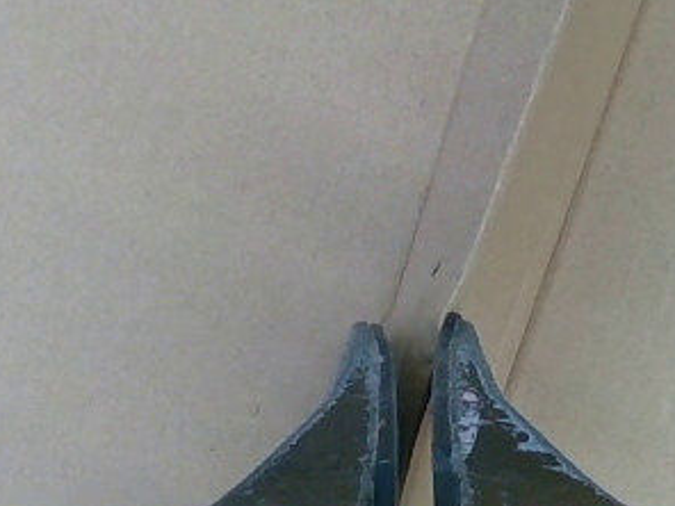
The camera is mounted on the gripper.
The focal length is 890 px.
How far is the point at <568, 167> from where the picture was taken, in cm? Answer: Roughly 16.9 cm.
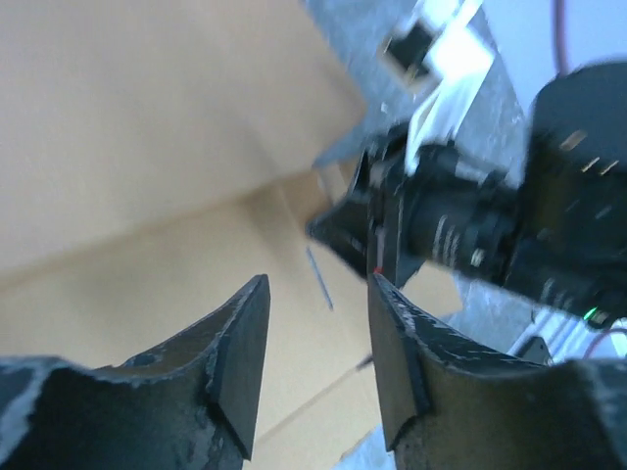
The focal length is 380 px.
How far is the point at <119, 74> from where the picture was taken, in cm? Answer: Roughly 26.6 cm.
